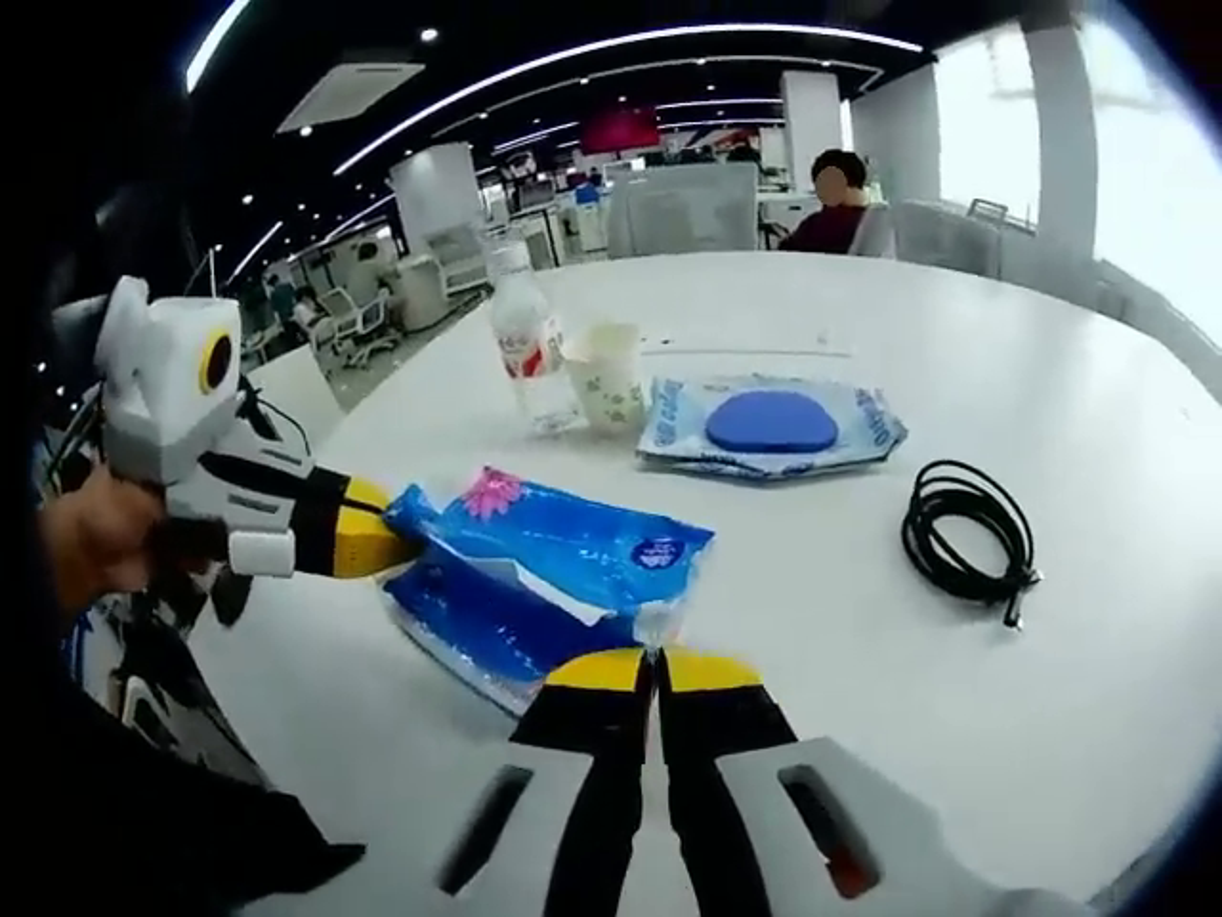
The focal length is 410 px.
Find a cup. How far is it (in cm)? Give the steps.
Pixel: (604, 358)
Endpoints: (599, 325), (607, 432)
Size in pixels = sqrt((607 - 599)^2 + (432 - 325)^2) = 107 px
Real size ≈ 8.8 cm
Distance from the camera = focal length * real size / size in pixels = 410 * 8.8 / 107 = 33.7 cm
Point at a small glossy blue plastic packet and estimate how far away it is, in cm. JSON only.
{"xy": [596, 558], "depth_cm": 16.3}
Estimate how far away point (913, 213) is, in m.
1.020
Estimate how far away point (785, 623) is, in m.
0.184
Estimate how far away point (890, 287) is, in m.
0.515
